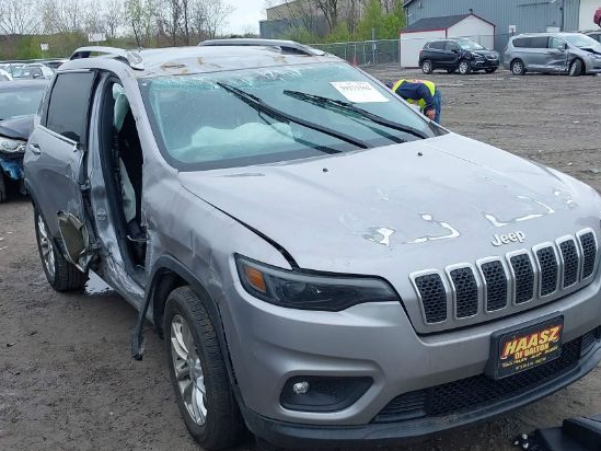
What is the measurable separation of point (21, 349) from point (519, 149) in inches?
351

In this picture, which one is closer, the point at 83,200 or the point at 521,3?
the point at 83,200

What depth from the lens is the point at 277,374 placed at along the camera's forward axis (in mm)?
2995

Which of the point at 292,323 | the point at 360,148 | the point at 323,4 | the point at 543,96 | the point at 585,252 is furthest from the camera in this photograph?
the point at 323,4

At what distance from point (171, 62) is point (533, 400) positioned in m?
2.87

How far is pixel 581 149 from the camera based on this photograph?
38.5 ft

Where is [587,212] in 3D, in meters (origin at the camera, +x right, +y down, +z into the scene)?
(1.36, -0.06, 3.64)

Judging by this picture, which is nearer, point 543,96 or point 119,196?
point 119,196

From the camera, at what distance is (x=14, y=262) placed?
25.1ft

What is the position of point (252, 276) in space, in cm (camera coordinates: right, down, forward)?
(-19, 21, 306)

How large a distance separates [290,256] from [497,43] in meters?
45.8

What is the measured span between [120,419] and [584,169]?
26.2 ft

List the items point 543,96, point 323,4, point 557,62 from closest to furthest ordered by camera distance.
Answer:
point 543,96 → point 557,62 → point 323,4

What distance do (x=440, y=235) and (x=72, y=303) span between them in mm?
3974

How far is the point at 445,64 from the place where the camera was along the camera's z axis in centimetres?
3455

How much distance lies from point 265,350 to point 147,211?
1.30 metres

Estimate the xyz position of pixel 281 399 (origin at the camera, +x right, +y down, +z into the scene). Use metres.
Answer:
(-0.08, 0.70, 3.05)

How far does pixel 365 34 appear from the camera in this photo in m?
56.4

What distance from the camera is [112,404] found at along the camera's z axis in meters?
4.38

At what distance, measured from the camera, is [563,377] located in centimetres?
348

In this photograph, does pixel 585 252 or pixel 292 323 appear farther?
pixel 585 252

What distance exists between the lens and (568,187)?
3.84 metres

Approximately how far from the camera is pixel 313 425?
3044mm
